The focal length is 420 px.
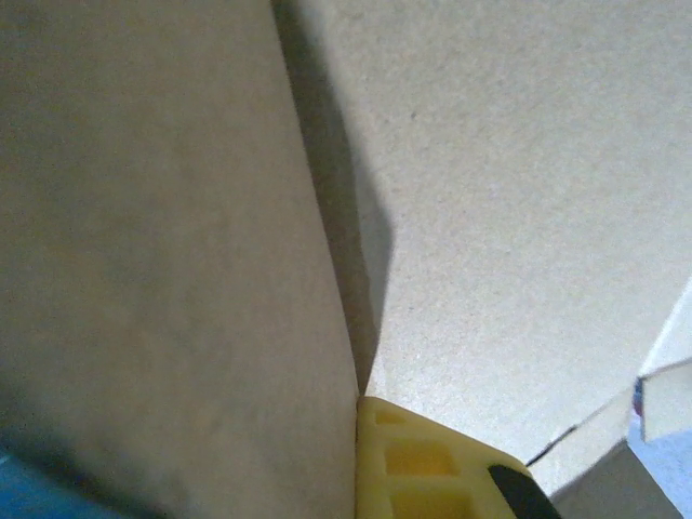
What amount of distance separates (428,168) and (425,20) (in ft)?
0.094

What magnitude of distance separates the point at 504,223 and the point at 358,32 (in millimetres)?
65

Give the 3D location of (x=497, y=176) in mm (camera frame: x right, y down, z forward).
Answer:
(37, -21, 103)

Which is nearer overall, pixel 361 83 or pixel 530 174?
pixel 361 83

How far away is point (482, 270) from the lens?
119 millimetres

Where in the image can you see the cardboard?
[162, 270]

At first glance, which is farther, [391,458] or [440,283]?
[440,283]

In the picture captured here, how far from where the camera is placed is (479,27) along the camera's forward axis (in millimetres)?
78

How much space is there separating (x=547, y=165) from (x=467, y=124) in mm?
33

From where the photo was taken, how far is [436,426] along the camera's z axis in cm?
7.6

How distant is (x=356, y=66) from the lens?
72 millimetres

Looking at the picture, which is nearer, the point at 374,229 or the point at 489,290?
the point at 374,229

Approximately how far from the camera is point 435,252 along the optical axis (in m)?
0.106

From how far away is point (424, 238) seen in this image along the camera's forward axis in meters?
0.102

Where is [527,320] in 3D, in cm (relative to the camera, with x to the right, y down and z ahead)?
(6.2, 2.0, 14.5)

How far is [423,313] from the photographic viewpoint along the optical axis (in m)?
0.116

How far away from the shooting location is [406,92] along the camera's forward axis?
79 millimetres
